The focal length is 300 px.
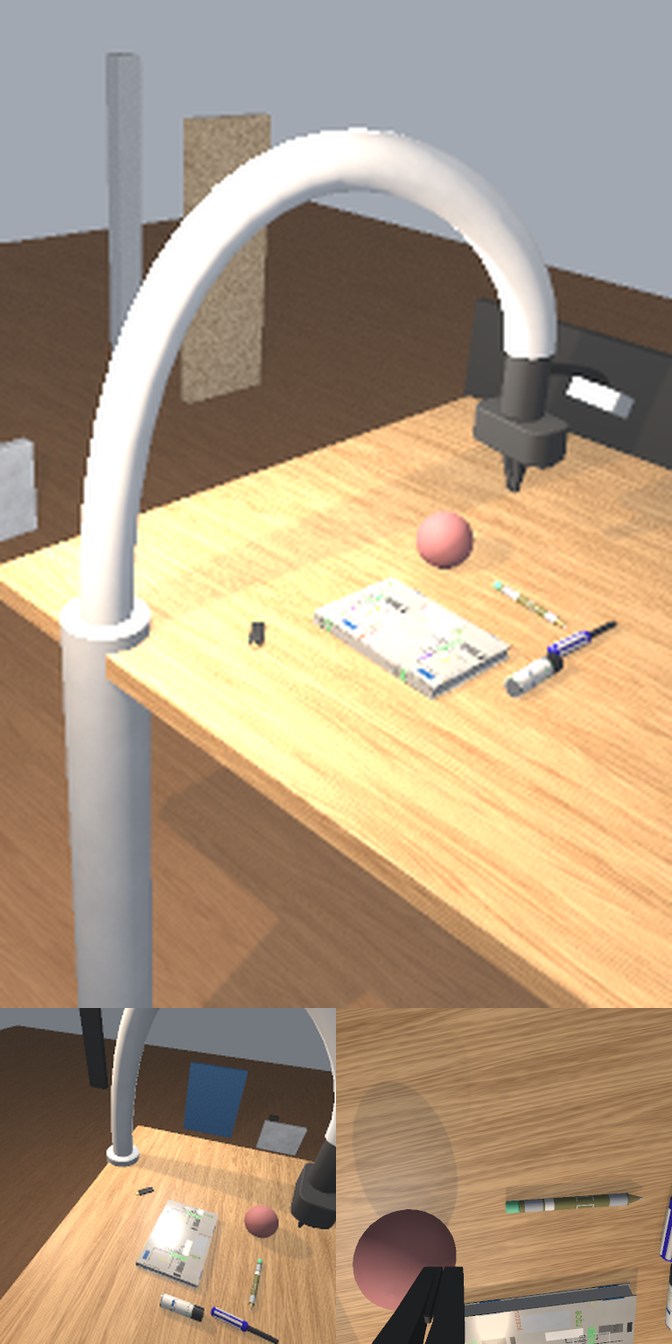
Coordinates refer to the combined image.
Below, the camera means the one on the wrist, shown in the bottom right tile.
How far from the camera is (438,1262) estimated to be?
0.186 meters

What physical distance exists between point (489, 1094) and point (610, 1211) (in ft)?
0.427

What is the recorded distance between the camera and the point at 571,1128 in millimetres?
204

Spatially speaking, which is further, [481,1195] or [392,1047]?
[481,1195]

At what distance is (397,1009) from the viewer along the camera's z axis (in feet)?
0.565

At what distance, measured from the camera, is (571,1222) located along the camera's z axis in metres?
0.237

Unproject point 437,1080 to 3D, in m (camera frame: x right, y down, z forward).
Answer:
(-0.042, -0.061, 0.189)

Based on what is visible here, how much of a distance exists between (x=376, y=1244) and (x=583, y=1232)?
154 millimetres

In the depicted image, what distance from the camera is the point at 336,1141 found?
0.206 meters

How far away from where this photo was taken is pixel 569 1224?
0.238 metres

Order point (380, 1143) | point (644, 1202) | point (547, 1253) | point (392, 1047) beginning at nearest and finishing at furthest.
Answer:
point (392, 1047), point (380, 1143), point (644, 1202), point (547, 1253)

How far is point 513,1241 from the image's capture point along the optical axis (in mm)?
244

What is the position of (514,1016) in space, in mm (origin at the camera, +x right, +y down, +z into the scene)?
(6, -94, 174)

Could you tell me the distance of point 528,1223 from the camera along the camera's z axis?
0.777ft

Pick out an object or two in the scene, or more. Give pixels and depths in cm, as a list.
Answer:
- ball (400,1254): 17.6 cm
- pen (570,1202): 21.9 cm

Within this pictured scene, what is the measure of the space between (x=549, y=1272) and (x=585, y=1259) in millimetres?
33

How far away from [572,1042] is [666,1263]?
204mm
